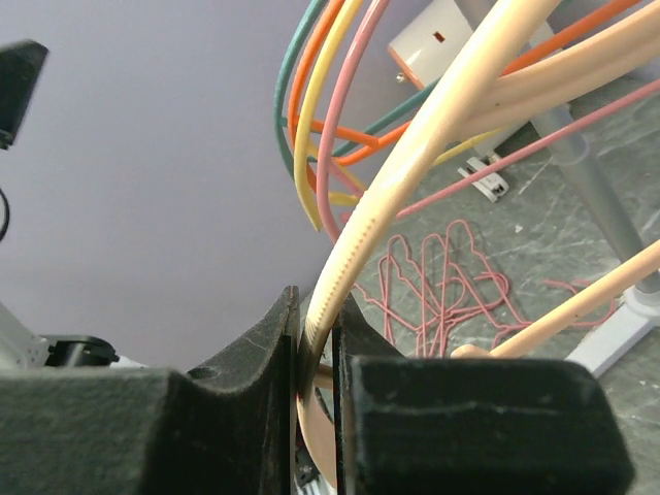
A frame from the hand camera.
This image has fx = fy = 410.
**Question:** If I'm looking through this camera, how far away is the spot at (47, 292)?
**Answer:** roughly 75.9 cm

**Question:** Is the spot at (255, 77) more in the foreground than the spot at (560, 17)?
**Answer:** no

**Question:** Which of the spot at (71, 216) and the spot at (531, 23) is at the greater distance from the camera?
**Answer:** the spot at (71, 216)

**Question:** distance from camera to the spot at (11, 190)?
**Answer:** roughly 66.6 cm

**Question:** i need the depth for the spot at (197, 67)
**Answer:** roughly 68.3 cm

